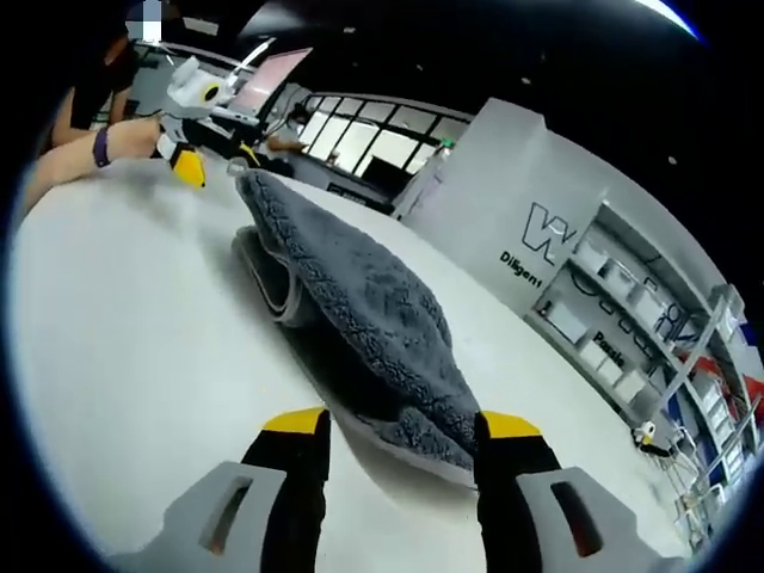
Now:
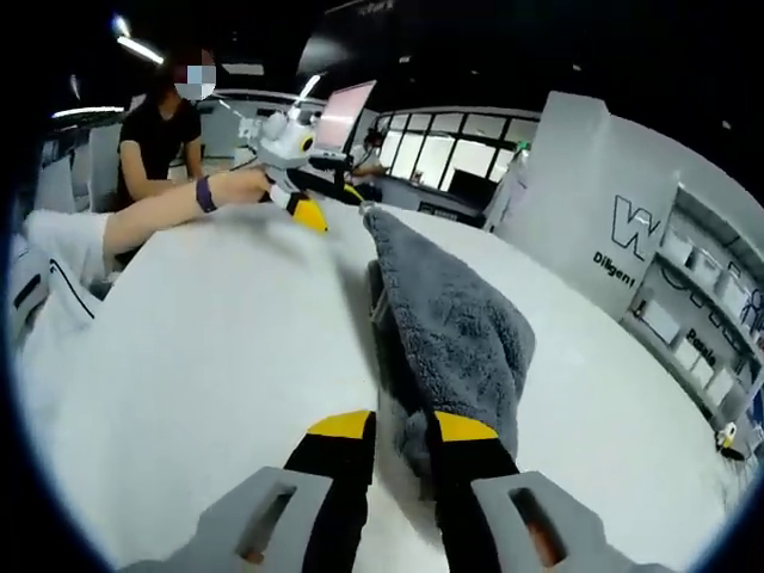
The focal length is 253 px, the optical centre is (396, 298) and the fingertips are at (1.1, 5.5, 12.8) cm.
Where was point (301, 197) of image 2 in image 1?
[185, 148]
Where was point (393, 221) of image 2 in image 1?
[283, 190]
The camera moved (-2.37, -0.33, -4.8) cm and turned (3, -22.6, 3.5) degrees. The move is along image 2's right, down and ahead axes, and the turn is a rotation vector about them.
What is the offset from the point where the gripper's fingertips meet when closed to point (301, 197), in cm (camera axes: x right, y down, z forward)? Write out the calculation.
In image 1: (185, 148)
Lens distortion: too large to triangulate
Depth ≈ 27.2 cm
Right of the camera ≈ -11.4 cm
Down from the camera ≈ -12.1 cm
From the fingertips = (right, down, depth) − fingertips = (-11.4, -12.1, 27.2) − (1.1, 5.5, 12.8) = (-12.5, -17.6, 14.4) cm
Would the fingertips close on that exact spot? no
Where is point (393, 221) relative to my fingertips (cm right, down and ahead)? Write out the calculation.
In image 1: (283, 190)
Lens distortion: too large to triangulate
Depth ≈ 25.7 cm
Right of the camera ≈ -0.3 cm
Down from the camera ≈ -8.1 cm
From the fingertips = (right, down, depth) − fingertips = (-0.3, -8.1, 25.7) − (1.1, 5.5, 12.8) = (-1.4, -13.6, 12.9) cm
Would the fingertips close on that exact spot? no
